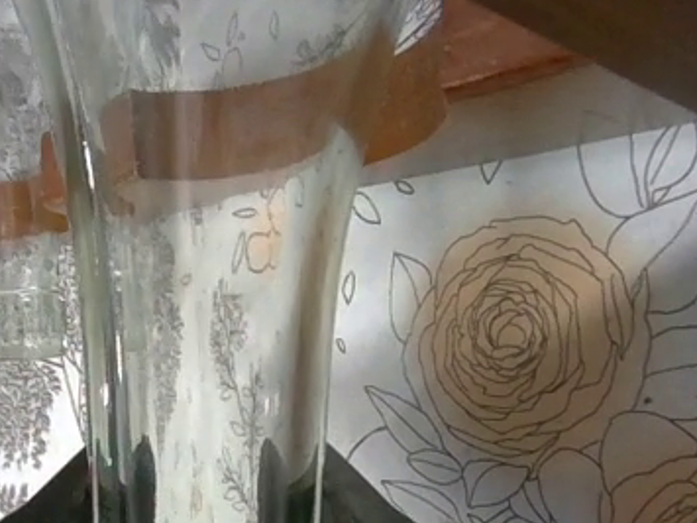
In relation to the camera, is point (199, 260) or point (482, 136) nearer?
point (199, 260)

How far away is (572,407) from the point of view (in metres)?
0.13

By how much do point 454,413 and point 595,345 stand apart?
0.088 feet

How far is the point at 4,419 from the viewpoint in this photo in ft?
0.84

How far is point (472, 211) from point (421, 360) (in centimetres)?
2.7

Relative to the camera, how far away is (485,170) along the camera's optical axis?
0.482ft

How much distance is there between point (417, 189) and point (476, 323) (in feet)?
0.09

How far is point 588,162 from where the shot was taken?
135mm

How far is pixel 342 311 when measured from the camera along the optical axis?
16.5 cm

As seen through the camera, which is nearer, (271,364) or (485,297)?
(271,364)

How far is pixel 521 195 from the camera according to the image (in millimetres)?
142

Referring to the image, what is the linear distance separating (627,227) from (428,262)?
0.04m

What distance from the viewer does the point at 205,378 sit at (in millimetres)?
105

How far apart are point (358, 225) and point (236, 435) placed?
0.220 feet

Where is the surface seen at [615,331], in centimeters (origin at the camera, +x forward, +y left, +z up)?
(12.9, -3.8, -1.0)

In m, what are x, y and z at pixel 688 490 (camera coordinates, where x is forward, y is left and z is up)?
(0.120, -0.045, -0.031)

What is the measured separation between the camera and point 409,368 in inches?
6.02

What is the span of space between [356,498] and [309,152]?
4.5 cm

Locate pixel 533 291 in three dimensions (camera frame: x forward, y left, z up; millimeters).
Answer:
(139, -28, -5)

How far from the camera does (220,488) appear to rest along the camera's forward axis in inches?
4.10
